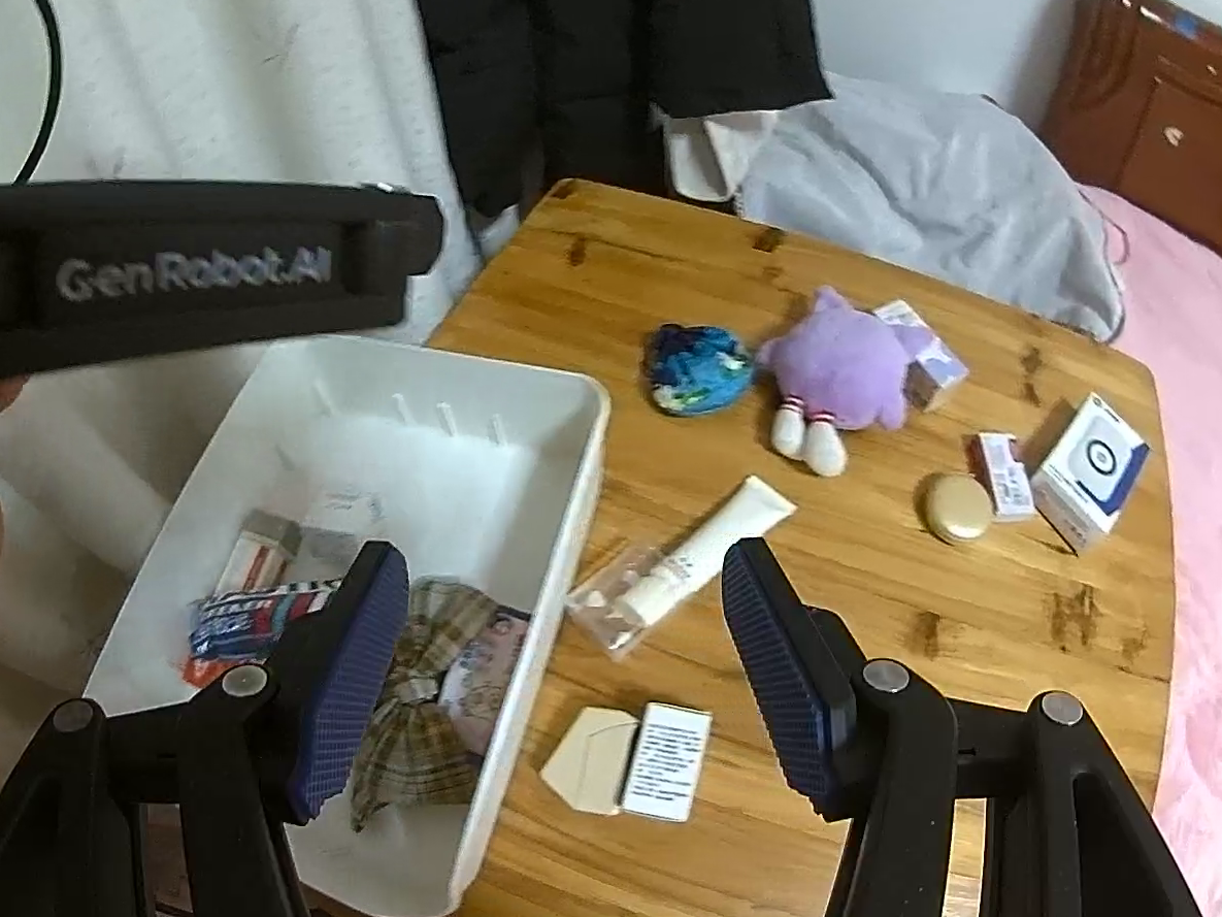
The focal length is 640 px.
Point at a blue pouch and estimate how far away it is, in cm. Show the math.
Pixel: (698, 369)
Endpoints: (643, 370), (755, 370)
Apparent span = 755 − 643 = 112 px
Real span ≈ 8.0 cm
Depth = focal length × real span ÷ apparent span = 640 × 8.0 ÷ 112 = 45.7 cm
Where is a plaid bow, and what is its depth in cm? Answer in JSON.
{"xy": [435, 649], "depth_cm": 32.4}
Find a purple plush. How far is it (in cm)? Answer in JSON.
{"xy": [837, 369], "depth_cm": 39.8}
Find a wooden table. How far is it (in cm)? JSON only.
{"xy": [1075, 649], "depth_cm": 30.2}
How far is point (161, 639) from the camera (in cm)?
31.0
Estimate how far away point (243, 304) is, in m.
0.093
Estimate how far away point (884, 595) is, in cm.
35.2
